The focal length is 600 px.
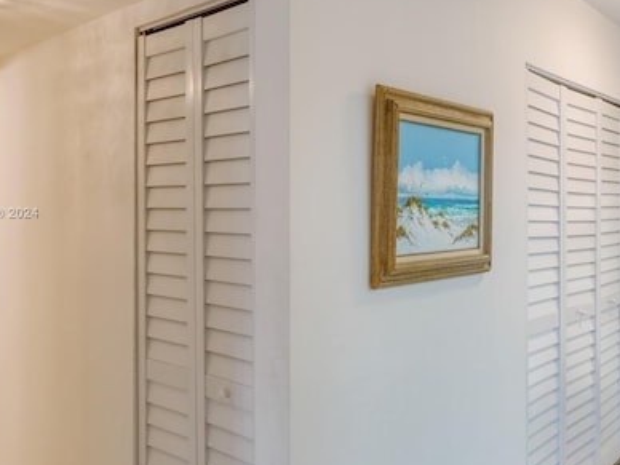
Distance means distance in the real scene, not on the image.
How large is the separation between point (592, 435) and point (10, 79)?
3.13m

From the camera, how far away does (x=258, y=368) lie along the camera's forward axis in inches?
61.5

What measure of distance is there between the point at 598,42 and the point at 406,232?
187cm

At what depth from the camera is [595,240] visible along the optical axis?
9.49 ft

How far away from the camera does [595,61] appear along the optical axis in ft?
9.31

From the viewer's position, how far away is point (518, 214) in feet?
7.41

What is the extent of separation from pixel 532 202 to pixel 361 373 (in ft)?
3.86

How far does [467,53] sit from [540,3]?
0.69 metres

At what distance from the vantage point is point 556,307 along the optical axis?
8.47 ft

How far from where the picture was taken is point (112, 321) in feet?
6.90

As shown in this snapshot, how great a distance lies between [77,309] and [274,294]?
3.56 ft

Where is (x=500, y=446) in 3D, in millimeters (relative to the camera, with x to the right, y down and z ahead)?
(701, 783, 2197)

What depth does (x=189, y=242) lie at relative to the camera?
1814mm

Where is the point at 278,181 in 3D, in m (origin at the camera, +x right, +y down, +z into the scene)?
(-0.07, -0.13, 1.48)

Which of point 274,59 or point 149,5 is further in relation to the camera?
point 149,5

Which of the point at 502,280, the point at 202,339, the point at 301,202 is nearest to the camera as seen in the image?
the point at 301,202

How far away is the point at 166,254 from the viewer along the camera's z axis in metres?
1.91

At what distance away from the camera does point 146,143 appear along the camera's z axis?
197 cm

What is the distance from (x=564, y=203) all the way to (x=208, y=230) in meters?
1.65

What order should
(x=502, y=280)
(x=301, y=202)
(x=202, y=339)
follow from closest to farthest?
(x=301, y=202) < (x=202, y=339) < (x=502, y=280)

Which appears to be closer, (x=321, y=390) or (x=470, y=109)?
(x=321, y=390)

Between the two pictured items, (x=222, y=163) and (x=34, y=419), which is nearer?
(x=222, y=163)

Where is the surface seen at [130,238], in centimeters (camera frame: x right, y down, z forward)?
(-58, 2, 201)
